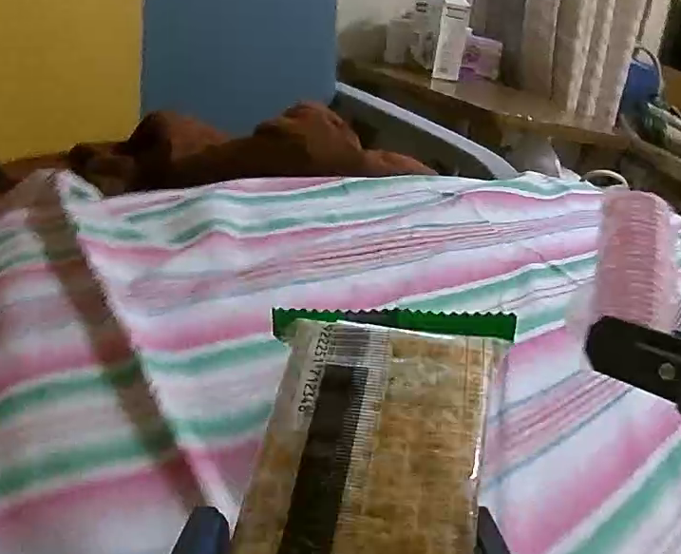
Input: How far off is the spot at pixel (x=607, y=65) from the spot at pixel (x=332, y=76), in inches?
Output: 39.1in
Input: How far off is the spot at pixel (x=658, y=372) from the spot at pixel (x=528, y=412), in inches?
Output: 5.1in
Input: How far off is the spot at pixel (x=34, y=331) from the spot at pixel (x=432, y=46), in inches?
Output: 48.5in
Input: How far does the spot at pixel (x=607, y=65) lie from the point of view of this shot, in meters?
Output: 1.565m
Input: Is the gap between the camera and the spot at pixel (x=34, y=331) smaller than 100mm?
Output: no
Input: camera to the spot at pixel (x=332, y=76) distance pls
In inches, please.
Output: 42.1in
